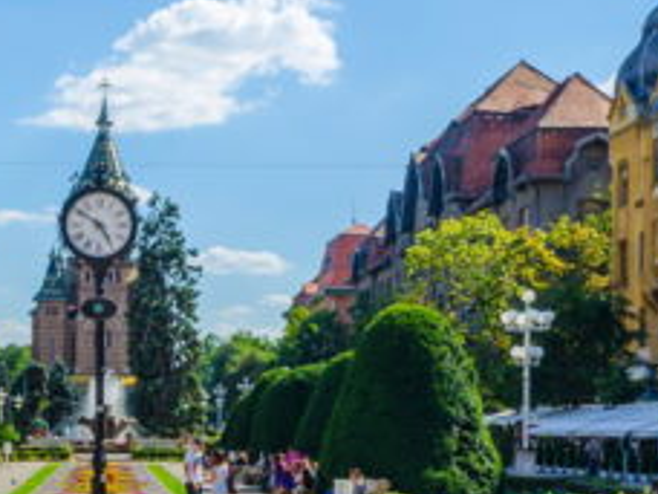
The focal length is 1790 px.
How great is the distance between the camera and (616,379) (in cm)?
5570

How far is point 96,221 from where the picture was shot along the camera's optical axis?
18.4 metres

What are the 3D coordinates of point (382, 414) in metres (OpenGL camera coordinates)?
(0.89, -2.84, -30.98)

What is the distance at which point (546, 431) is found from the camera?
167ft

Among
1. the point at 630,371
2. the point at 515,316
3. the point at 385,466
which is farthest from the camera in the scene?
the point at 630,371

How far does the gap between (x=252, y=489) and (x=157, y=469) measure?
1843 centimetres

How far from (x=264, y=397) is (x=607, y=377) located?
34.9ft

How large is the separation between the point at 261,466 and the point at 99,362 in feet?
112

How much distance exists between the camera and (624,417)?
47458 mm

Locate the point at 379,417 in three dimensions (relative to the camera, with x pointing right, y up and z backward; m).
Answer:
(0.84, -2.89, -31.02)

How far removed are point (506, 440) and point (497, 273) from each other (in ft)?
25.0

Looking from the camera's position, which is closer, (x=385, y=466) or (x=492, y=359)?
(x=385, y=466)

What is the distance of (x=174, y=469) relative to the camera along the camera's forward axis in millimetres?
70179

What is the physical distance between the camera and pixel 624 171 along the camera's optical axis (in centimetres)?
6660

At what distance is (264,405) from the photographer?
55.7m

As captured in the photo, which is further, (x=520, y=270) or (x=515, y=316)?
(x=520, y=270)

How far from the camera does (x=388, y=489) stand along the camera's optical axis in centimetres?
3067

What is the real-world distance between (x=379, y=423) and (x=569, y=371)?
27507mm

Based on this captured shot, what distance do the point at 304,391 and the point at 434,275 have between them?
54.5 feet

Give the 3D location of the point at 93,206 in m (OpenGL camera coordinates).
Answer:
(-2.42, 0.41, -18.43)

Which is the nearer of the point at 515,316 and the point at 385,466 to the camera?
the point at 385,466

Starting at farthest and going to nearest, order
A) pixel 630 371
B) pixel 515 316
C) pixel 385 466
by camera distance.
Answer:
pixel 630 371 → pixel 515 316 → pixel 385 466

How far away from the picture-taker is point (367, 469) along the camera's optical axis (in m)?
31.0
